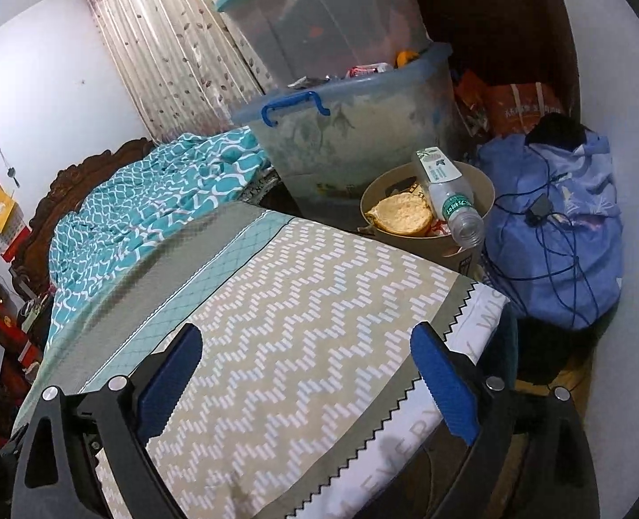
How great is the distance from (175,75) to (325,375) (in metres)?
1.984

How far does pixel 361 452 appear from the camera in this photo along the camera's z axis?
165 mm

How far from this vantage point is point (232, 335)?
29.7 cm

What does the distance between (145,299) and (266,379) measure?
355 mm

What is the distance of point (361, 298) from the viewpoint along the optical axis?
0.904ft

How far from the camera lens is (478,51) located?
0.747m

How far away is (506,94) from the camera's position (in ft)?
2.319

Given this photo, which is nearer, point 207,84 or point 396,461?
point 396,461

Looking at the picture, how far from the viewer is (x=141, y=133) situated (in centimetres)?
195.7

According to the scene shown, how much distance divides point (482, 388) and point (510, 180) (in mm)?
705

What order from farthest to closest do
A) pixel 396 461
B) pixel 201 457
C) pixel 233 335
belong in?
pixel 233 335 → pixel 201 457 → pixel 396 461

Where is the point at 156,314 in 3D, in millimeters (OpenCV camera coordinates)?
(-273, 94, 393)

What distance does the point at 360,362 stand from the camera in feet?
0.733

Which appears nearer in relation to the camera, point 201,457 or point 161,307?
point 201,457

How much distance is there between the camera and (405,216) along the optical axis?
0.366 meters

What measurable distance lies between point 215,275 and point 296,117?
350mm

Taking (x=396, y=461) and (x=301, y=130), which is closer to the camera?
(x=396, y=461)

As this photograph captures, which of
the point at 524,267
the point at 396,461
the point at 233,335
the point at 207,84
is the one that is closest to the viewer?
the point at 396,461

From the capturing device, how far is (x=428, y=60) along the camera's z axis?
1.270 feet

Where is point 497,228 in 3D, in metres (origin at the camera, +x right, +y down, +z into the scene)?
(0.392, -0.067, 0.507)

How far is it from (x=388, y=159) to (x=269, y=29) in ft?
1.254

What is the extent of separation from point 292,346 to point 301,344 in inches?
0.42

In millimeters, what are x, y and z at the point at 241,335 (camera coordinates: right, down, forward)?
(-88, 87, 293)
